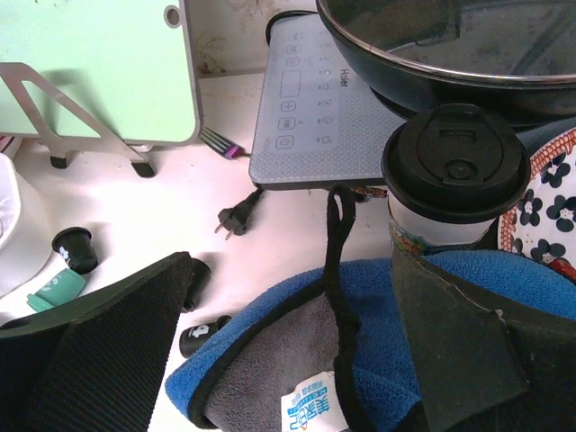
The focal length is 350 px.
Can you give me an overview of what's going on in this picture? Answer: A dark gripper reaches over a cluttered white surface, with a blue and grey cloth lying between its fingers. Behind the cloth are a cup with a black lid, a dark pan with a glass lid and a flat grey panel with printed controls. A pale green board, a black power plug and several small dark cylindrical items are on the left and in the middle.
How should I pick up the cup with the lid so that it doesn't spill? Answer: Hold it upright around its body rather than lifting it by the lid.
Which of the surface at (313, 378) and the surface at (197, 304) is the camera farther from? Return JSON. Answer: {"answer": "surface at (197, 304)"}
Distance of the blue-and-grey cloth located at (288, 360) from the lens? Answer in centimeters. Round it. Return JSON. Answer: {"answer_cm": 20}
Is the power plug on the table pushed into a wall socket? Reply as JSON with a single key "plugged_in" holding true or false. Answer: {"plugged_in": false}
